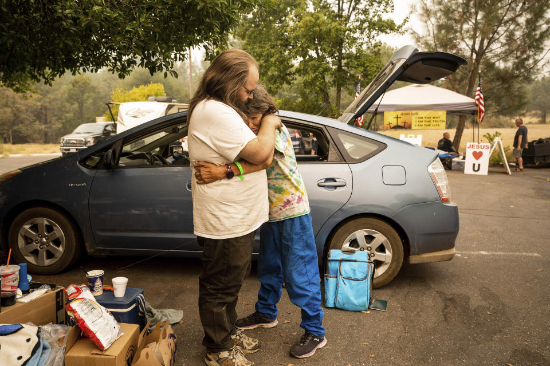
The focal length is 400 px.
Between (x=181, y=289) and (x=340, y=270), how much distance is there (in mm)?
1478

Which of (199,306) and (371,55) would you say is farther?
(371,55)

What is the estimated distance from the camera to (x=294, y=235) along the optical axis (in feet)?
8.52

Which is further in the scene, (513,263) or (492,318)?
(513,263)

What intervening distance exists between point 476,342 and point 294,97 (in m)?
52.2

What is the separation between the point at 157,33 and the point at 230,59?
2051 millimetres

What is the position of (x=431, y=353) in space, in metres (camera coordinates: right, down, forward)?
(1.05, 1.15, 2.69)

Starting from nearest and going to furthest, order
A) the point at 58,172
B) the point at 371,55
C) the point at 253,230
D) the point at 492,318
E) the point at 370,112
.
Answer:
the point at 253,230, the point at 492,318, the point at 58,172, the point at 370,112, the point at 371,55

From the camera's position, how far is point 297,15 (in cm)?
1873

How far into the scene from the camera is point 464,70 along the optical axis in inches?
731

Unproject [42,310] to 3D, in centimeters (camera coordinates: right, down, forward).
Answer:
(-146, 80, 252)

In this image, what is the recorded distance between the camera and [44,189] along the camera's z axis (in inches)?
148

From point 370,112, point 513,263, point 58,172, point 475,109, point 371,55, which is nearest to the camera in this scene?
point 58,172

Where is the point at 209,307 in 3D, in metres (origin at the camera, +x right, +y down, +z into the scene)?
(-0.39, 0.74, 2.36)

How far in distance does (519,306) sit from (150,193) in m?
3.37

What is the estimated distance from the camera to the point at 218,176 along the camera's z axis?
218cm

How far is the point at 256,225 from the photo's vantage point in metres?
2.35

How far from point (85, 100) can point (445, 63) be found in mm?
80716

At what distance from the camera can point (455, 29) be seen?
1756cm

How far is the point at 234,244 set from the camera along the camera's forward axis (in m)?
2.28

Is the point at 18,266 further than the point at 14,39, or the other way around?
the point at 14,39

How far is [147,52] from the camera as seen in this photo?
4062 millimetres

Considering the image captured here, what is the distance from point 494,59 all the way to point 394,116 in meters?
6.44
